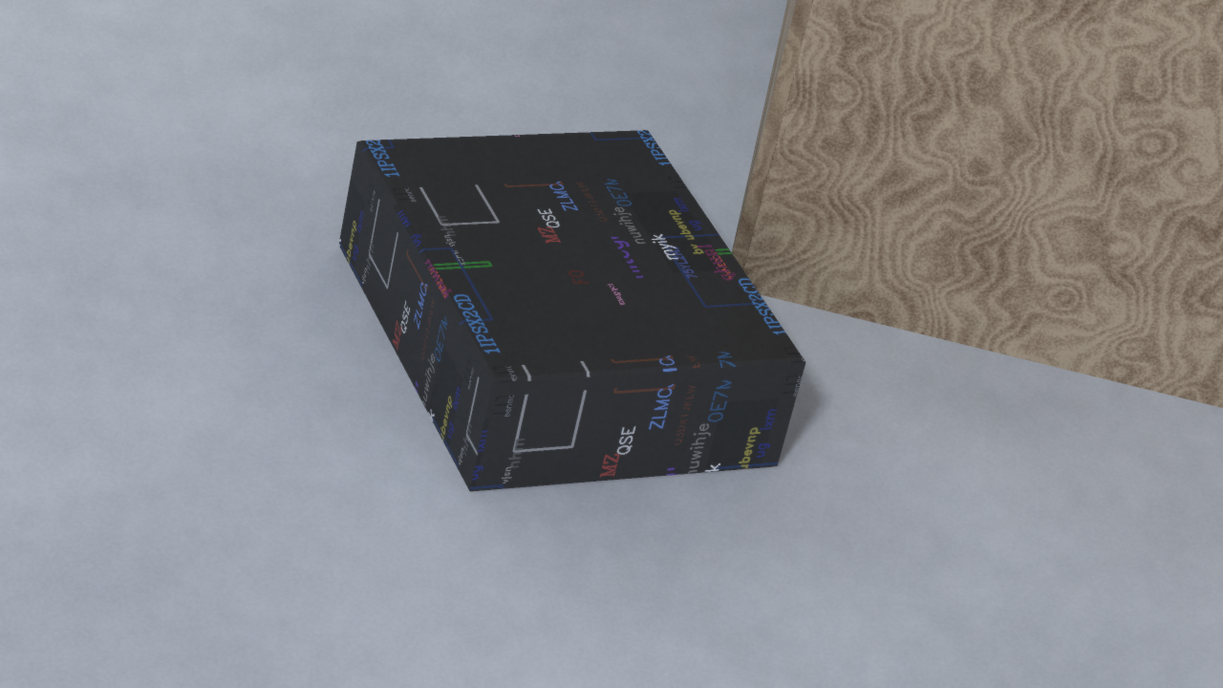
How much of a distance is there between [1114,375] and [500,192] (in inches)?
5.99

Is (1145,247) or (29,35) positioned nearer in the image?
(1145,247)

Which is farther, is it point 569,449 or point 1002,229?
point 1002,229

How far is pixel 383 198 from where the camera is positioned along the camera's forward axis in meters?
0.74

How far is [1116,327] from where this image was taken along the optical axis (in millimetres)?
776

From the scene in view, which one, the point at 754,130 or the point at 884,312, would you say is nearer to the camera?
the point at 884,312

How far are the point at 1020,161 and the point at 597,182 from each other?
0.312 ft

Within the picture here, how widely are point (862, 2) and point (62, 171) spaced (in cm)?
18.6

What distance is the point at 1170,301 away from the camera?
2.528ft

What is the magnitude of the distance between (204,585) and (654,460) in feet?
0.35

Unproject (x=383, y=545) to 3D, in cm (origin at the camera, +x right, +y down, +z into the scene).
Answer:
(-4.6, 4.1, 68.1)

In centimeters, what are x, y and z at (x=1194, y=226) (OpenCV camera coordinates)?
(13.1, -2.6, 75.9)

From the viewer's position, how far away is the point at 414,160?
0.75m

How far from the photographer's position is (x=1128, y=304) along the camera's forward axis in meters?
0.77

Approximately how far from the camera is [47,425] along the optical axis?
69.2 cm

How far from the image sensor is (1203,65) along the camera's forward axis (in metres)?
0.74

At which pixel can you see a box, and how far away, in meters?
[567,309], 0.711 meters

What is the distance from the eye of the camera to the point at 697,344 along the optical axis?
710mm
